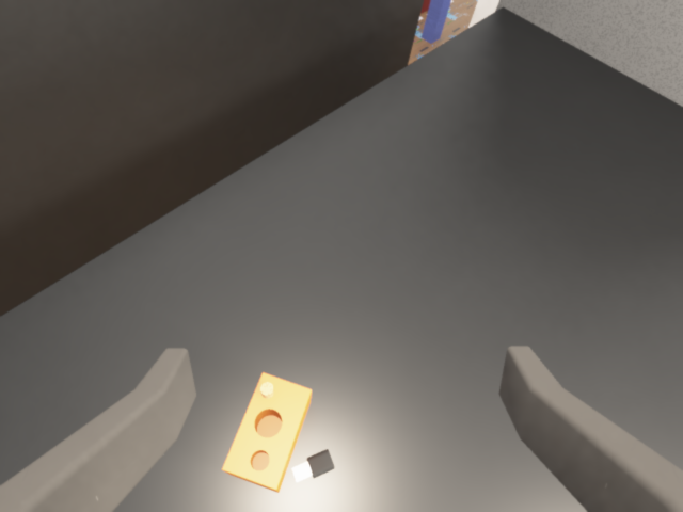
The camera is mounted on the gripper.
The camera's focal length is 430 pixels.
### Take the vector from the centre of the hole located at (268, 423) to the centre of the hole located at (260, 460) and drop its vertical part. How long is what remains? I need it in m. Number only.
0.03

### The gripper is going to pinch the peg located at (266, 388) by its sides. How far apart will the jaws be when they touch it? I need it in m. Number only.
0.01

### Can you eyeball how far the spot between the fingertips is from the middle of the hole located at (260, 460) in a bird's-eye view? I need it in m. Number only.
0.04

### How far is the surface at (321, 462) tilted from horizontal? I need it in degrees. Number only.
0

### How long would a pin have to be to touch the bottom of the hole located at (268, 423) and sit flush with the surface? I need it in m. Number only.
0.03

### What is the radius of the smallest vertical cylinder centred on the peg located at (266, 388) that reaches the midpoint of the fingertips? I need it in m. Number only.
0.07

